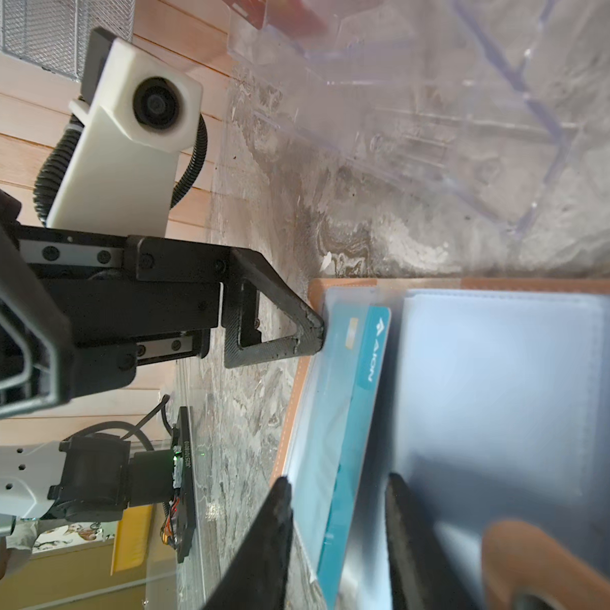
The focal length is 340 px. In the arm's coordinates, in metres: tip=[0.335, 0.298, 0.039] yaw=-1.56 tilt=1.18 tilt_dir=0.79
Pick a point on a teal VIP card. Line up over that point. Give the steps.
Teal VIP card: at (355, 413)
Where the gripper would land: (414, 484)
Error right in the picture ≈ -0.010 m
Error up in the picture ≈ 0.020 m
Picture right, in the arm's axes = (cos(yaw), sin(yaw)) = (cos(-1.56), sin(-1.56)) = (0.011, -1.000)
Picture up, in the arm's axes = (-sin(yaw), cos(yaw)) = (1.000, 0.011)
Move = error right × picture right + error up × picture up = -0.010 × (0.011, -1.000) + 0.020 × (1.000, 0.011) = (0.020, 0.010) m
Goal = tip + move = (0.335, 0.298) + (0.020, 0.010) = (0.355, 0.308) m
Distance to move = √(0.020² + 0.010²) = 0.022 m
Lined up before moving (within 0.02 m)? 0.022 ≥ 0.02, so no
